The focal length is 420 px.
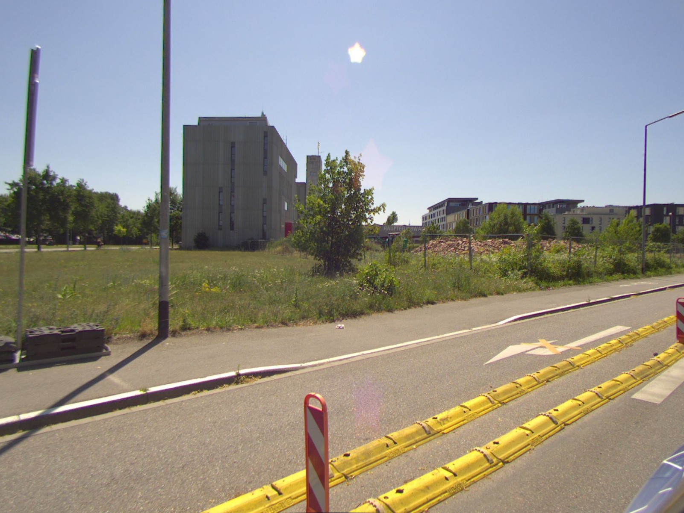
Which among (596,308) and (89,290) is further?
(89,290)

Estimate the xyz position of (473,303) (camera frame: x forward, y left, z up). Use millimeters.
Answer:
(11043, -3413, -1176)

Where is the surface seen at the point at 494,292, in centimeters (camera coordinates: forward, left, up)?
(1318, -471, -106)

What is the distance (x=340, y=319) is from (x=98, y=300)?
5.52 m

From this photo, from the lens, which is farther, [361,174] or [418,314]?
[361,174]

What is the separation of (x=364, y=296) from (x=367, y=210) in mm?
9611

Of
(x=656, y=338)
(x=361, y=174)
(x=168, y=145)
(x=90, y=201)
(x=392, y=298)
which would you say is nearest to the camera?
(x=168, y=145)

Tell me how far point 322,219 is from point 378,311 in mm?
9779

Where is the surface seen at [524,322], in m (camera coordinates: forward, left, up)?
(8.79, -3.75, -1.30)

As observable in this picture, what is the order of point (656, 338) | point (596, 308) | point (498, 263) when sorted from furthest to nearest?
1. point (498, 263)
2. point (596, 308)
3. point (656, 338)

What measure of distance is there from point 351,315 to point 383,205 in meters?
9.84

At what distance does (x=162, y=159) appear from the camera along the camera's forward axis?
6.26m

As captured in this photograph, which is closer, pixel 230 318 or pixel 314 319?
pixel 230 318

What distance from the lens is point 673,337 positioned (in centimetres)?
742

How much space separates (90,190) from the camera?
6305cm

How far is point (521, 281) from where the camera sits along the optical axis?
14764 millimetres

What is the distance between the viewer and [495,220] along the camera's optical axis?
73.0 meters

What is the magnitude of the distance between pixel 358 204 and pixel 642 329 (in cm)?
1207

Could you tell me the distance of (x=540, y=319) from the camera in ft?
29.9

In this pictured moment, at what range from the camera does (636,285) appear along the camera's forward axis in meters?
17.6

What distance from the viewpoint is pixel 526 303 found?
37.0 feet

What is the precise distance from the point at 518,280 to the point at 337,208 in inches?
328

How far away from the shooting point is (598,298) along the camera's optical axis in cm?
1270
